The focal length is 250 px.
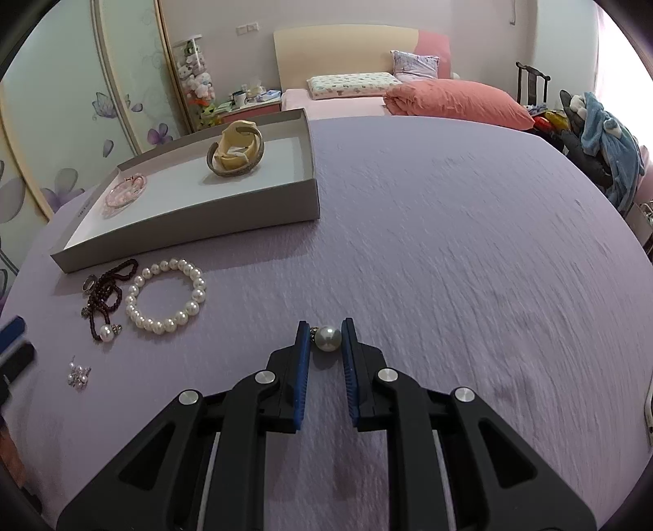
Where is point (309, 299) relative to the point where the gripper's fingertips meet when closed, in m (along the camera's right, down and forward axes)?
(-0.011, -0.017, 0.016)

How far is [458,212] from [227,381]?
0.202 meters

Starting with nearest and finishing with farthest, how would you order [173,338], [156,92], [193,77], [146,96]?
[173,338] → [146,96] → [156,92] → [193,77]

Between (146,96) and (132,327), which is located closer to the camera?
(132,327)

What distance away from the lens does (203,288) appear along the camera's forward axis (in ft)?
0.497

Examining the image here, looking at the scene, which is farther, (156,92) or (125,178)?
(156,92)

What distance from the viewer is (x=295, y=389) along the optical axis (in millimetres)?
70

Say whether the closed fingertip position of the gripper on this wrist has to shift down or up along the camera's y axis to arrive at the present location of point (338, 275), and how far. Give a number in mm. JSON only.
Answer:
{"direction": "up", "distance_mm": 30}

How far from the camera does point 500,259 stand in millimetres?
150

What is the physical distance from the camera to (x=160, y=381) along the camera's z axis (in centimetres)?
11.4

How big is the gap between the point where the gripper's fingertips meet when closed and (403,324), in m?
0.041

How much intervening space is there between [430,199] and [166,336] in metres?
0.225

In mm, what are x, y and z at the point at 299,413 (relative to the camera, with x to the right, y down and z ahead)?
(-8, 43, 63)

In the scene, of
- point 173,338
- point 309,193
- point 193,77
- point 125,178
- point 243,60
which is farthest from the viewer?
point 243,60

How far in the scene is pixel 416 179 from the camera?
0.710 ft

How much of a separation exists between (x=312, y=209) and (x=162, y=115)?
199.2 centimetres

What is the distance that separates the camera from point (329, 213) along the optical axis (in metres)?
0.192

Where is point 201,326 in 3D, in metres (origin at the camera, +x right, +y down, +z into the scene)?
(-0.076, 0.037, 0.137)

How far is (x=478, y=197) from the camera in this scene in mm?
195

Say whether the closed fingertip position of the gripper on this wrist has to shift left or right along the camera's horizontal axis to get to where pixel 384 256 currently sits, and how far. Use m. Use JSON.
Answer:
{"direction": "right", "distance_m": 0.037}

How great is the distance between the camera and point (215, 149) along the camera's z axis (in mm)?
251

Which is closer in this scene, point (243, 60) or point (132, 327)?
point (132, 327)

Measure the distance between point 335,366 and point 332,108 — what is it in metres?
1.496

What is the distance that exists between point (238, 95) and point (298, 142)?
1814 mm

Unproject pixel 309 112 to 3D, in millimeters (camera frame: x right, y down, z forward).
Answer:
(-94, -863, 1241)

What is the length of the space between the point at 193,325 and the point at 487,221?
23.0 centimetres

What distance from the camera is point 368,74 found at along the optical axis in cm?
152.2
